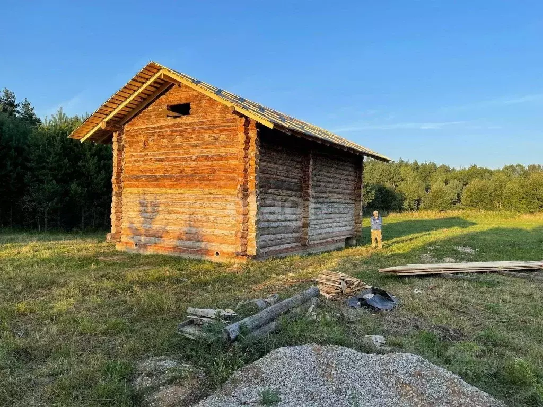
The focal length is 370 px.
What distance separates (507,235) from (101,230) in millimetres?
24177

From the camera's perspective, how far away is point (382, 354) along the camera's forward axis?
4398 millimetres

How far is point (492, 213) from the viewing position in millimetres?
43375

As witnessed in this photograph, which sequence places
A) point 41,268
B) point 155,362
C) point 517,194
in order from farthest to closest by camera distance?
1. point 517,194
2. point 41,268
3. point 155,362

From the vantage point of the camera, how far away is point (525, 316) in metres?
6.53

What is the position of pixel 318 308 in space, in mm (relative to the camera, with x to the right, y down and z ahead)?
(824, 1849, 6441)

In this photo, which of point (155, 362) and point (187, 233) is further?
point (187, 233)

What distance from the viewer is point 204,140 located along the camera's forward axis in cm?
1195

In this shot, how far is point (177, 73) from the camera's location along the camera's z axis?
37.8 feet

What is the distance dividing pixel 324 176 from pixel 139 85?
7.58 metres

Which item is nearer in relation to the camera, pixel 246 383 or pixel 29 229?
pixel 246 383

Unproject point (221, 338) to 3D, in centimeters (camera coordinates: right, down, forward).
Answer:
(-62, 167, 455)

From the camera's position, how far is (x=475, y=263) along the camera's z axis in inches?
418

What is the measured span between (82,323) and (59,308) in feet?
3.87

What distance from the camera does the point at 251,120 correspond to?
36.4 ft

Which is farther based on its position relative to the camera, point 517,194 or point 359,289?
point 517,194

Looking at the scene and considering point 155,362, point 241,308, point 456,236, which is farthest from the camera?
point 456,236

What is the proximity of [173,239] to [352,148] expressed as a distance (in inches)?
302

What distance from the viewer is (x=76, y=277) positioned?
9086mm

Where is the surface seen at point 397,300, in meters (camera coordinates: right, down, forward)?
(2.47, 1.91, 7.18)

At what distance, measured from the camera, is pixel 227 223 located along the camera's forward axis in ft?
37.6

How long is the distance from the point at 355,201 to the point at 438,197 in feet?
135

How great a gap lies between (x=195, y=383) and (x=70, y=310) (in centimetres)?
378
